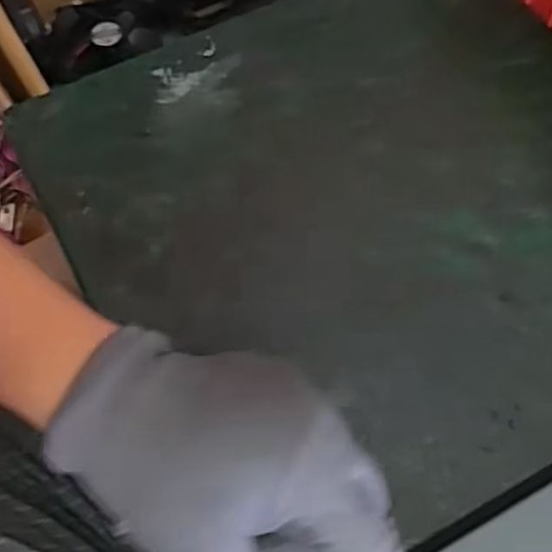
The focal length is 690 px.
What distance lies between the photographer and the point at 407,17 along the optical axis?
17.47 inches

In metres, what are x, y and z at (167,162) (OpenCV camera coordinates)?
(-0.061, -0.064, 0.396)

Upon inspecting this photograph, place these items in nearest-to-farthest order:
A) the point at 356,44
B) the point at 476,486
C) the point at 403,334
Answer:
the point at 476,486 < the point at 403,334 < the point at 356,44

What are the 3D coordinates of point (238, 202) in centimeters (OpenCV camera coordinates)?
(-2.0, -4.1, 38.8)

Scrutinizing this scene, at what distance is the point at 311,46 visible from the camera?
440 mm

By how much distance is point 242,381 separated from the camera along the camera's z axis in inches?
10.34

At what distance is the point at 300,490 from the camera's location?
0.23 m

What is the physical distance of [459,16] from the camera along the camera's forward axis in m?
0.45

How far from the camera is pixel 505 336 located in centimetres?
35.0

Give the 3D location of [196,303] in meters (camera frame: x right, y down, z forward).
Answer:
(-0.042, 0.015, 0.365)

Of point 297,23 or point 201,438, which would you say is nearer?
point 201,438

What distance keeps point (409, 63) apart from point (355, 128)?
0.06 m

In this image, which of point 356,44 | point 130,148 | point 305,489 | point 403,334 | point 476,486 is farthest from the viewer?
point 356,44

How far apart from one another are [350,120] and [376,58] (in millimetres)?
49

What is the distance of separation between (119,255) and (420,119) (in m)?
0.19

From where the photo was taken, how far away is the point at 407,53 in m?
0.43

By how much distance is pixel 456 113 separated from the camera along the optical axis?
0.41m

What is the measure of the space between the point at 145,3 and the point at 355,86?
34.8cm

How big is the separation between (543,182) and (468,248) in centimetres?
6.4

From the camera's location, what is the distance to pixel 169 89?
16.47 inches

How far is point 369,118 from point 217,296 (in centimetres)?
14.4

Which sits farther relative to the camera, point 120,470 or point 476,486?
point 476,486

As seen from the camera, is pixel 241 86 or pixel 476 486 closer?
pixel 476 486
